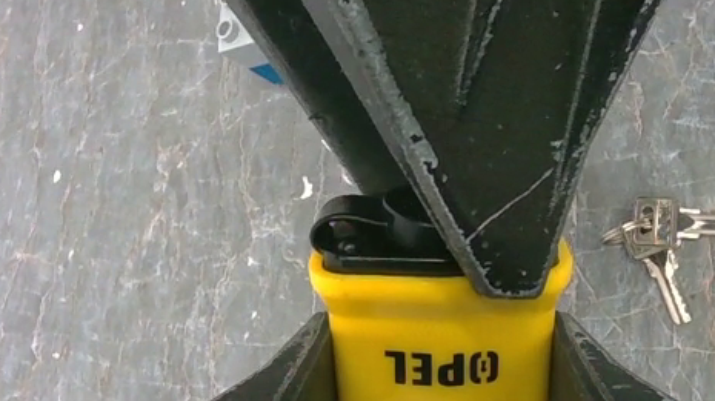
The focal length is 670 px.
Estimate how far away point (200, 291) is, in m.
0.335
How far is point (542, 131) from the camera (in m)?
0.100
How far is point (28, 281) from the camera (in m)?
0.407
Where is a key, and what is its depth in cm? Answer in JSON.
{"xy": [663, 271], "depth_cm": 23.0}
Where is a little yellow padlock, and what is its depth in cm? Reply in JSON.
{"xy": [442, 347], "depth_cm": 12.5}
